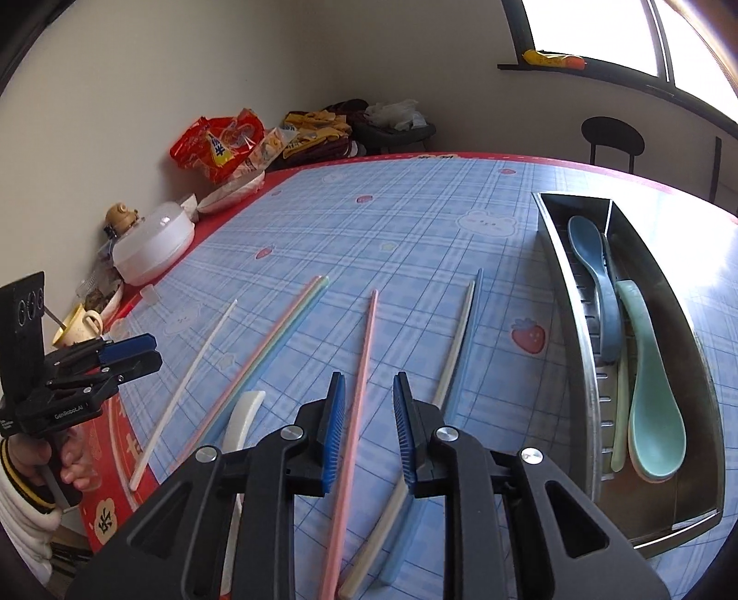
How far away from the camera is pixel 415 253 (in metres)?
0.264

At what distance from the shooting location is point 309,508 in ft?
0.410

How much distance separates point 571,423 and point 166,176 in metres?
0.992

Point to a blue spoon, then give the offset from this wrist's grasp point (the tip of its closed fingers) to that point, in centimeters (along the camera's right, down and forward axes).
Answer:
(595, 277), offset (17.1, -5.9, 3.3)

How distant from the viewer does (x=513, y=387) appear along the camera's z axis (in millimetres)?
146

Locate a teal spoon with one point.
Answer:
(651,383)

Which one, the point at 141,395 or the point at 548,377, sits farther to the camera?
the point at 141,395

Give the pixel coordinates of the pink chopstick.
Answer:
[365,360]

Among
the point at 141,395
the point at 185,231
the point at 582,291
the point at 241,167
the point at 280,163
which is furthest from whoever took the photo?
the point at 280,163

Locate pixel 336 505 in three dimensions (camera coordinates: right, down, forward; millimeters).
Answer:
(-17, 106, 124)

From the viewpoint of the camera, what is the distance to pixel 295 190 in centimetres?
52.9

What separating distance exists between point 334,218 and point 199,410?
289mm

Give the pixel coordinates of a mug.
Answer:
(79, 326)

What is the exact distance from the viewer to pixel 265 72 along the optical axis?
763 mm

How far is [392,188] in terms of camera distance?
0.401 meters

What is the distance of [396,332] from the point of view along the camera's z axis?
0.202 m

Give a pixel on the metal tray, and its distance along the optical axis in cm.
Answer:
[572, 296], 12.8 cm

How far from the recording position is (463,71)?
790mm

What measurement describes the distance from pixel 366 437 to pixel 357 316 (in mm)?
100

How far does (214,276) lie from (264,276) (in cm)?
10.9

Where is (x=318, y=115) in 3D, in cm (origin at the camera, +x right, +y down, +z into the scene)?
(-18.7, -74.1, 90.7)

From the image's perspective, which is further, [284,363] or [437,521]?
[284,363]
